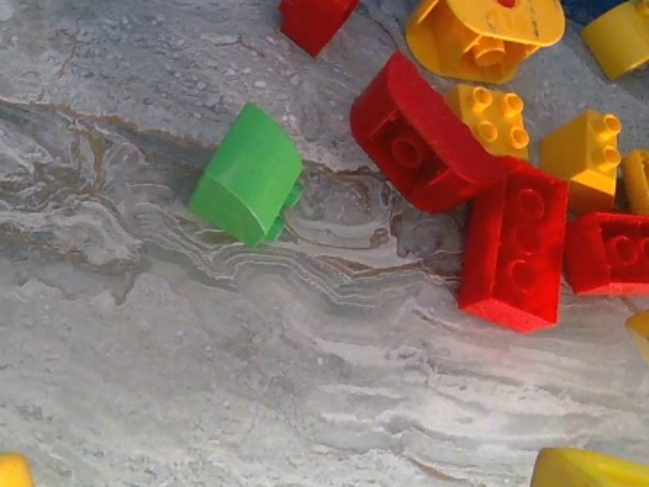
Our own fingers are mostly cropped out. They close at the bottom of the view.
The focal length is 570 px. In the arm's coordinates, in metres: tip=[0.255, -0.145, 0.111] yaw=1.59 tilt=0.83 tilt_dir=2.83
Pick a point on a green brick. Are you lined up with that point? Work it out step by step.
Green brick: at (250, 177)
Where the gripper would land if lowered vertically: (177, 475)
Offset right in the image ≈ 0.014 m
Offset up in the image ≈ 0.092 m
Image right, in the arm's axes = (cos(yaw), sin(yaw)) = (cos(1.59), sin(1.59)) = (-0.019, 1.000)
Image up, in the arm's axes = (-sin(yaw), cos(yaw)) = (-1.000, -0.019)
Move = offset right * image right + offset up * image up = 0.014 * (-0.019, 1.000) + 0.092 * (-1.000, -0.019) = (-0.092, 0.012) m
Goal = tip + move = (0.255, -0.145) + (-0.092, 0.012) = (0.163, -0.133) m
Distance to move = sqrt((-0.092)^2 + 0.012^2) = 0.093 m
Lined up (within 0.02 m)? 0.093 >= 0.02, so no
